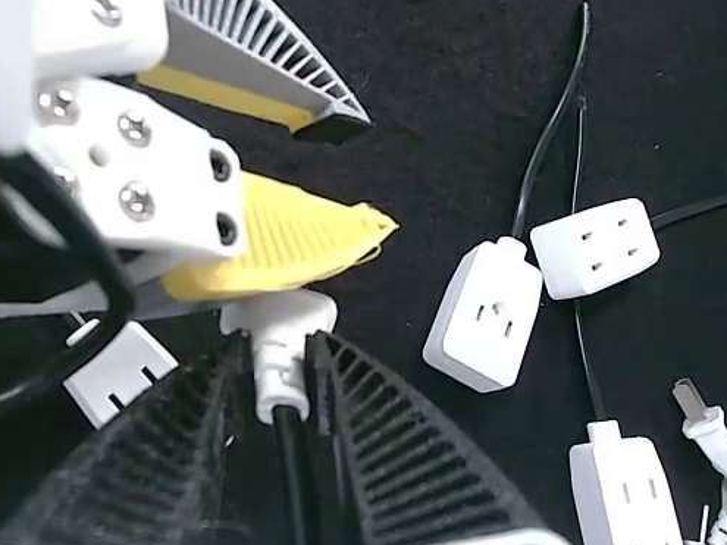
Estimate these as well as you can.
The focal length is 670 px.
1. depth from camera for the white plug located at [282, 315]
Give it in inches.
The depth is 5.3 in.
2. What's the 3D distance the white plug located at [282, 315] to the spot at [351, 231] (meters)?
0.023 m
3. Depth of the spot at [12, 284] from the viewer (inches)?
Roughly 3.5 in from the viewpoint.
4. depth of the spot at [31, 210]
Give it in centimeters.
Estimated at 7.6 cm.
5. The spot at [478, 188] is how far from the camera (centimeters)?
Around 26.5 cm.
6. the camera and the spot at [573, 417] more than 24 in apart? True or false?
false
